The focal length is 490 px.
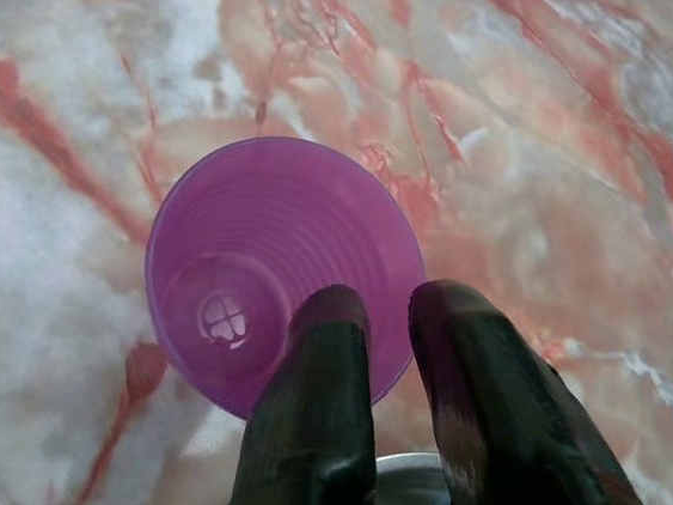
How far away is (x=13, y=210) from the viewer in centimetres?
16.6

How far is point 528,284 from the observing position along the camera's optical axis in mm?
276

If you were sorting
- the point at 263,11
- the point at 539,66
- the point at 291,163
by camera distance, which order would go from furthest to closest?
the point at 539,66 > the point at 263,11 > the point at 291,163

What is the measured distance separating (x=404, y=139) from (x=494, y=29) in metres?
0.136

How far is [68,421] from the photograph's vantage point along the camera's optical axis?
0.156m

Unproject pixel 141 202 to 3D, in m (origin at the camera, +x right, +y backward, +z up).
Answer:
(-0.077, -0.188, 0.020)

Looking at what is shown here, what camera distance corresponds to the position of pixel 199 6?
22.5cm

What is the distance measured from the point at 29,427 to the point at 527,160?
29.5cm

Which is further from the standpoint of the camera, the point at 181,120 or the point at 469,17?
the point at 469,17

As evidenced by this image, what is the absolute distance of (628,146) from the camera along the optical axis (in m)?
0.369

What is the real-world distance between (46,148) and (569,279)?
0.936ft

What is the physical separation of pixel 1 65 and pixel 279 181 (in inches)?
5.09

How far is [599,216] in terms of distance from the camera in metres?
0.326

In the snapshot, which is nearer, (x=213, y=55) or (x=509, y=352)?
(x=509, y=352)

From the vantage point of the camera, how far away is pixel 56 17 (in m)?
0.193

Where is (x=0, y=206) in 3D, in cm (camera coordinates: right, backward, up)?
(-11.8, -16.5, 1.6)

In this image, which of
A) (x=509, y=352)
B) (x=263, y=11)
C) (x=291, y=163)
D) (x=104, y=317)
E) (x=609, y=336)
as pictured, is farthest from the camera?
(x=609, y=336)

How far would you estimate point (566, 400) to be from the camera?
0.216 ft

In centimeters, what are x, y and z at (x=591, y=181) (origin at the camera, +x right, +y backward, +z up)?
(17.9, -33.3, 5.0)

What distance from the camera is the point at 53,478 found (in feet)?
0.492

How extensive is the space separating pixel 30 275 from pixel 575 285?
0.944ft

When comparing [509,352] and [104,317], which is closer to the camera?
[509,352]

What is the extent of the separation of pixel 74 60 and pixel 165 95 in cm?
3.7
